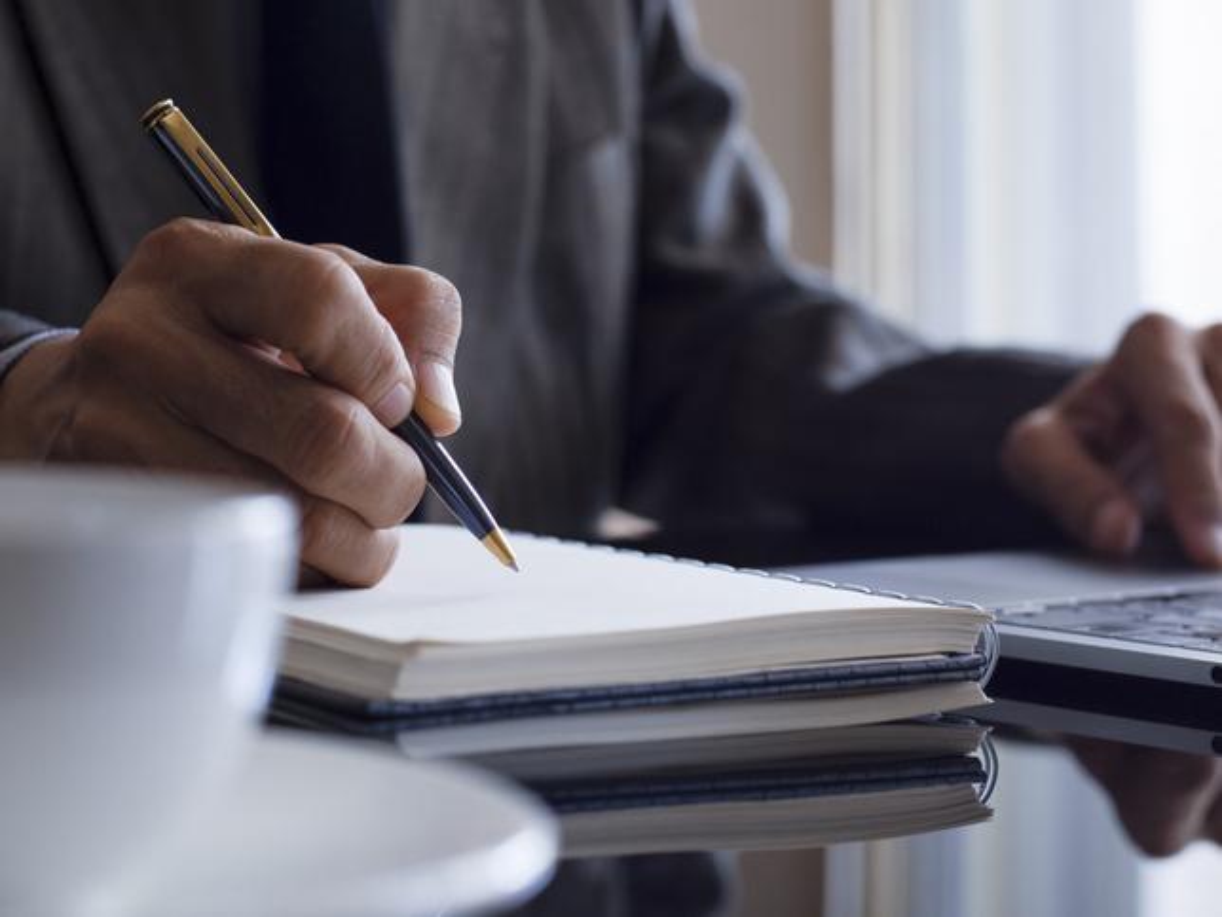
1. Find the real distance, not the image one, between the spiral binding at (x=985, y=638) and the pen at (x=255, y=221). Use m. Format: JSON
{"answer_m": 0.218}
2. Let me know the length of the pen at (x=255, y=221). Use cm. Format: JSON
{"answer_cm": 14.2}
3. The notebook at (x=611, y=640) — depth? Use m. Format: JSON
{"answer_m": 0.544}
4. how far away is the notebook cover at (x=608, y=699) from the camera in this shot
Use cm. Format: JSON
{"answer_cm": 54.6}
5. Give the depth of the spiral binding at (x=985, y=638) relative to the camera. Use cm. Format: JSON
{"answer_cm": 59.5}
